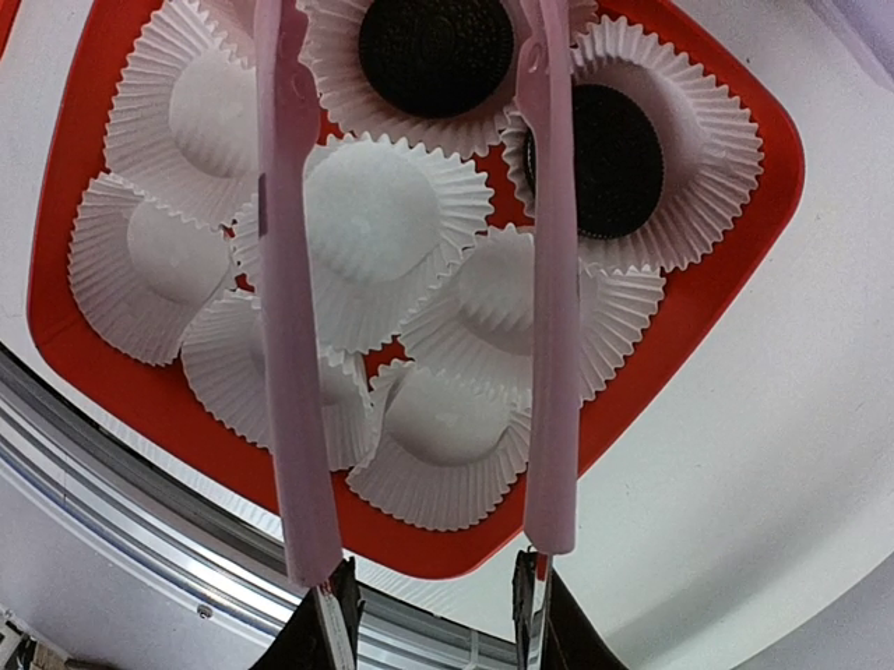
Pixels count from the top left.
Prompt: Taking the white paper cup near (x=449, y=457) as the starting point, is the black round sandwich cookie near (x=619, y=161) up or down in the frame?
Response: up

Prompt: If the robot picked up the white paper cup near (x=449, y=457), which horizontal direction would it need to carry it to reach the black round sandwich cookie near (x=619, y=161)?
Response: right

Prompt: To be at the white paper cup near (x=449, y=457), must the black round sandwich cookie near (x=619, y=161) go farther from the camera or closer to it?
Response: farther

